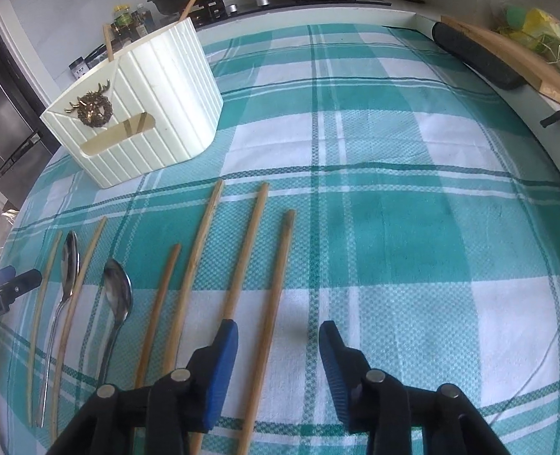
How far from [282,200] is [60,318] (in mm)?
233

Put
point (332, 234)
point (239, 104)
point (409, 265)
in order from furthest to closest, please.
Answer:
point (239, 104), point (332, 234), point (409, 265)

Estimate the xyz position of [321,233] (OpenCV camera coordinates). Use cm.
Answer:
(2.6, 0.3, 16.3)

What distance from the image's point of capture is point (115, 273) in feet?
0.490

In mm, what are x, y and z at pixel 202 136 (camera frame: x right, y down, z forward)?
(-74, -89, 229)

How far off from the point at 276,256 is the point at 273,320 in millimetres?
40

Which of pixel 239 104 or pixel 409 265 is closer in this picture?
pixel 409 265

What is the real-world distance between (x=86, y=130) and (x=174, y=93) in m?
0.097

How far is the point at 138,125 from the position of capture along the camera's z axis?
0.633 feet

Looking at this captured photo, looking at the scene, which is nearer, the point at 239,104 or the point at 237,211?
the point at 237,211

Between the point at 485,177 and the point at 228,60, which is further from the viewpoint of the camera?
the point at 228,60

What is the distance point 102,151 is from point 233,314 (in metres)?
0.211

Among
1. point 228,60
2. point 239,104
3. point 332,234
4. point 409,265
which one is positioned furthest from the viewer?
point 228,60

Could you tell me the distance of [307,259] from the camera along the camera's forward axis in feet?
0.506

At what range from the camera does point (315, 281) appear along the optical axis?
0.145 metres

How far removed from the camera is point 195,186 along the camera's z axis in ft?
0.697

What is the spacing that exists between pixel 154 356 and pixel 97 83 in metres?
0.216

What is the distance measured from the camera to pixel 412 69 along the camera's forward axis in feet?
0.930

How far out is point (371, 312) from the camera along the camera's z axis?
12.8cm

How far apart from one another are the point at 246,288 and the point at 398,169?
143mm

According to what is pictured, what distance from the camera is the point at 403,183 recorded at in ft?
0.567

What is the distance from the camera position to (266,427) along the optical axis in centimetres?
10.3

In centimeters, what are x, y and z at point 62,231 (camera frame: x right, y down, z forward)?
(-27.0, -0.5, 23.6)
